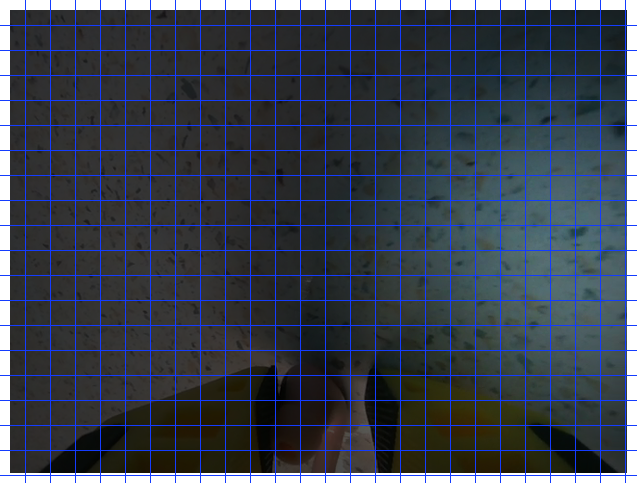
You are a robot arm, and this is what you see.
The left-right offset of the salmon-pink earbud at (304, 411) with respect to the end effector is 0.5 cm left.
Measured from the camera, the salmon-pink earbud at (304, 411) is 8.5 cm away.
